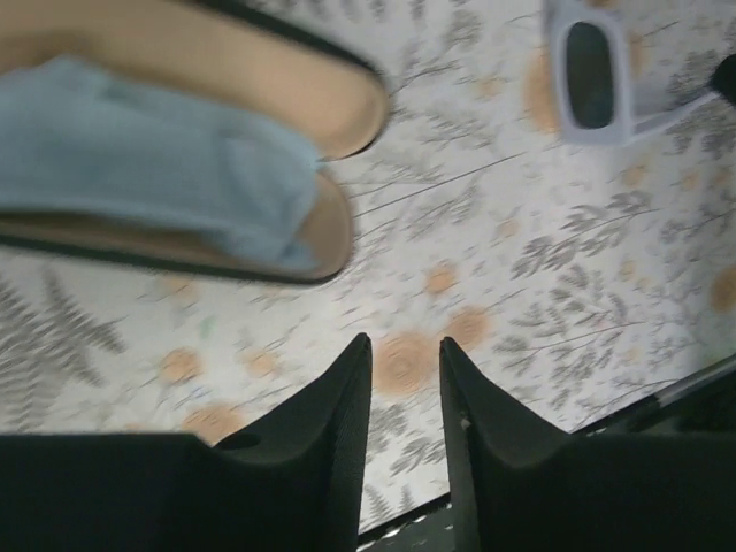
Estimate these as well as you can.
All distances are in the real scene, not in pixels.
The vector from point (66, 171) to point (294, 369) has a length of 0.135 m.
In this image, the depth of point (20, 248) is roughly 0.169 m.
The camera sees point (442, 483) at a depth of 0.320 m.
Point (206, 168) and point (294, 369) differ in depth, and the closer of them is point (206, 168).
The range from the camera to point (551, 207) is 0.276 m.
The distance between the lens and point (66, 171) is 0.184 m.
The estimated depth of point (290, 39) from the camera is 0.168 m.
